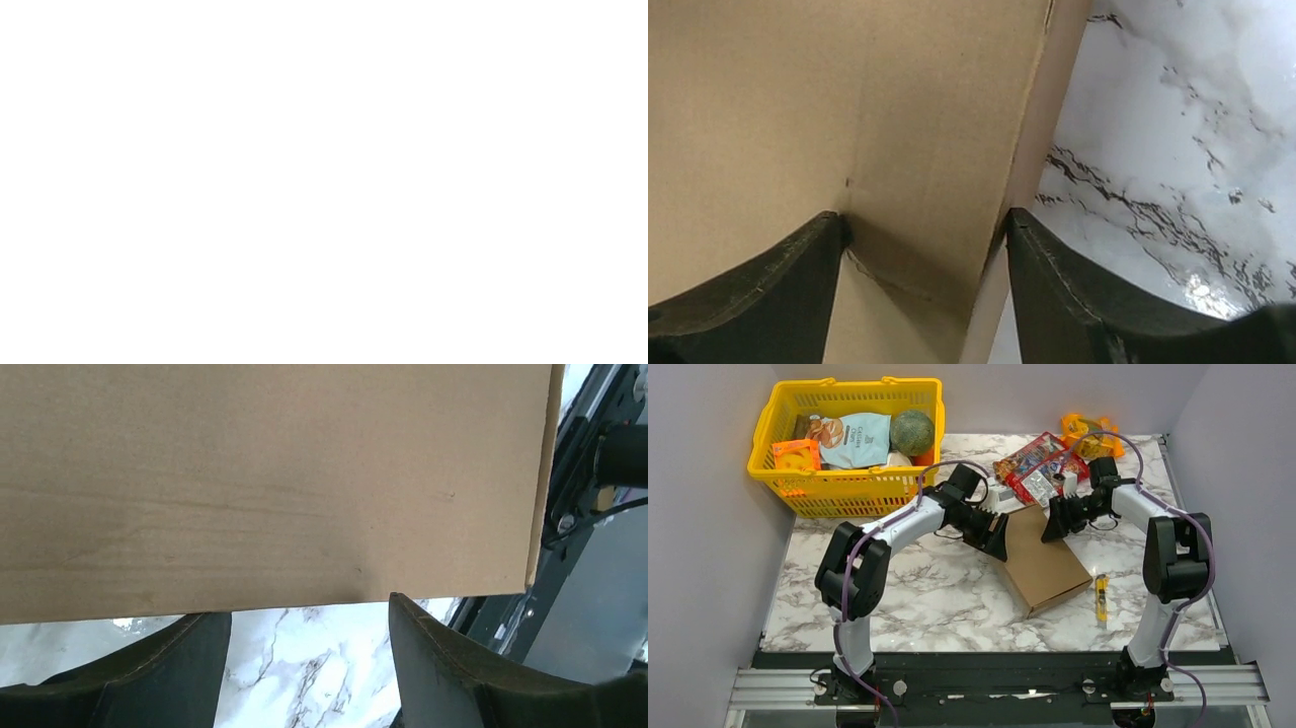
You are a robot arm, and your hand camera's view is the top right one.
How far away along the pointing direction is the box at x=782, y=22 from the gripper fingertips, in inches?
1.5in
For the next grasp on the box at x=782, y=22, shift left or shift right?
Left
